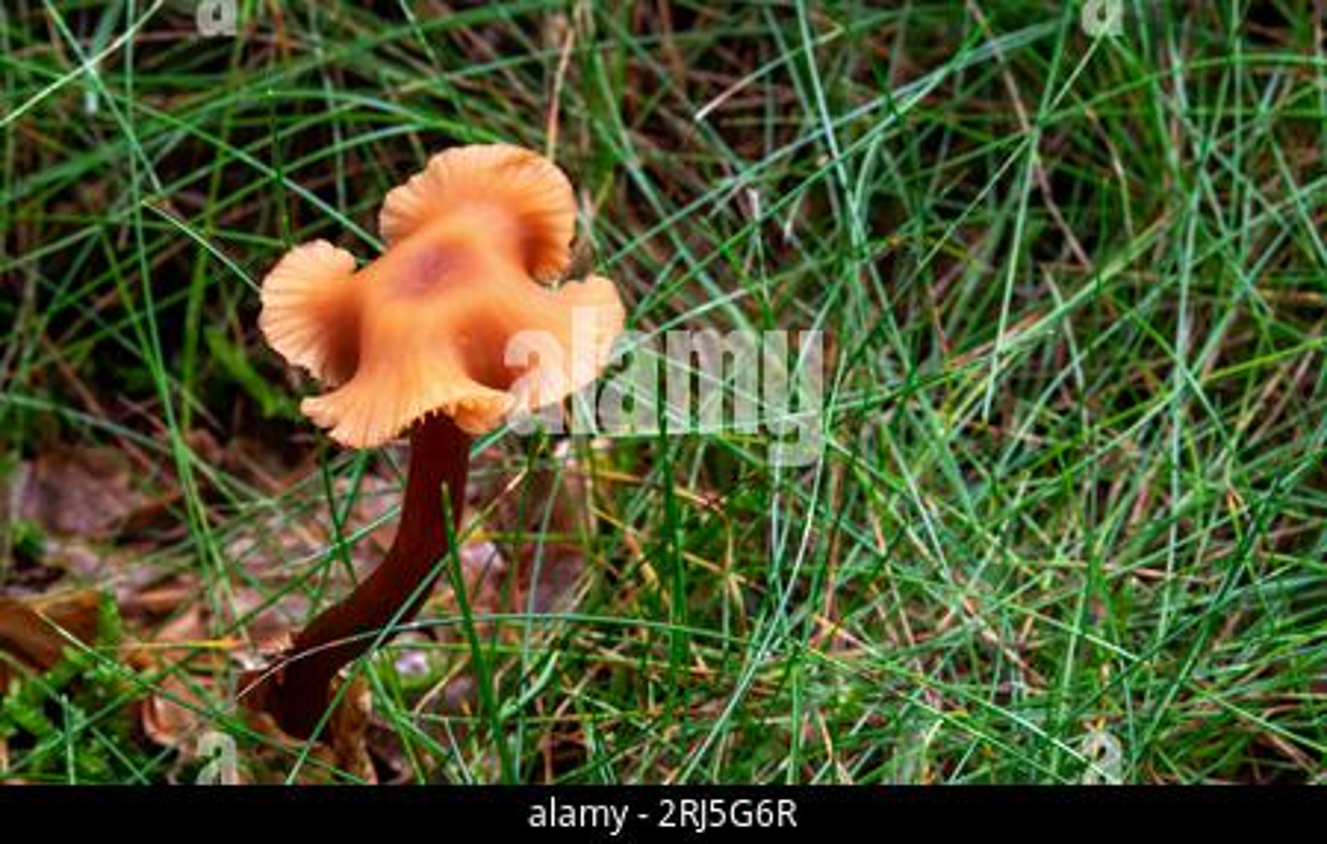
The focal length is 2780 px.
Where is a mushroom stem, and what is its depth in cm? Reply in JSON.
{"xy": [381, 585], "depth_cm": 33.6}
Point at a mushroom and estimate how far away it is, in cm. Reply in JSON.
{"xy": [429, 364], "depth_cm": 30.6}
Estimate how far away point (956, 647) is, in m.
0.370
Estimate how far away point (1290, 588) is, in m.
0.370
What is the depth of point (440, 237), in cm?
31.9
